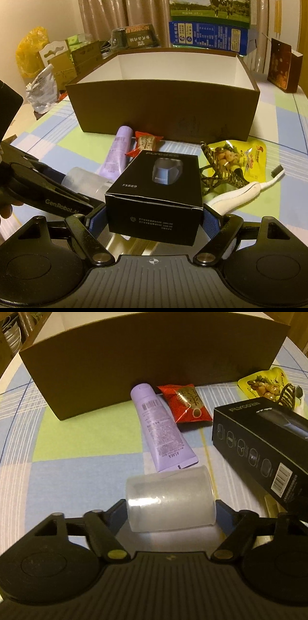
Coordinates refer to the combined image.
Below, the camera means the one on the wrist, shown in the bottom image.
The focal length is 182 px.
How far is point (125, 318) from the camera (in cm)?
12.5
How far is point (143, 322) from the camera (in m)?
0.135
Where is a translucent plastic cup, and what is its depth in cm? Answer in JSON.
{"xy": [170, 498], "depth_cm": 13.4}
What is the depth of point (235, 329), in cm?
16.6
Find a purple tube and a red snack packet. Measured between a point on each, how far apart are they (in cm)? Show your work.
Purple tube: at (159, 430), depth ≈ 18.8 cm
Red snack packet: at (188, 405), depth ≈ 19.9 cm
Offset in the image plane ≈ 4.3 cm
Depth offset = 19.9 - 18.8 = 1.1 cm
Distance = √(offset in the image plane² + depth offset²) = √(4.3² + 1.1²) = 4.4 cm
